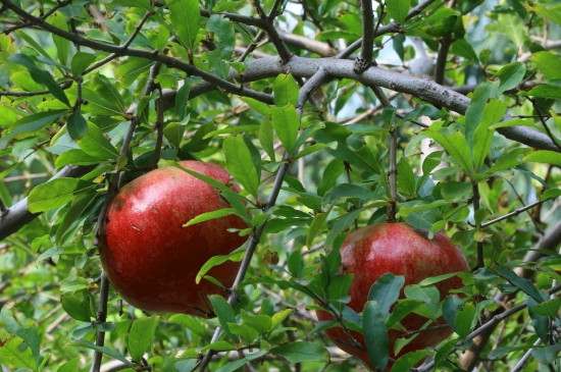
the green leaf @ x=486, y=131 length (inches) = 1.6
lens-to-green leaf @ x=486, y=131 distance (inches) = 26.8
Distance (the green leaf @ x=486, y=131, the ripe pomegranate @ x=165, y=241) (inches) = 7.8
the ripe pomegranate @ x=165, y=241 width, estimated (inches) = 3.7
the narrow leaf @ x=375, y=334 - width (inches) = 0.5
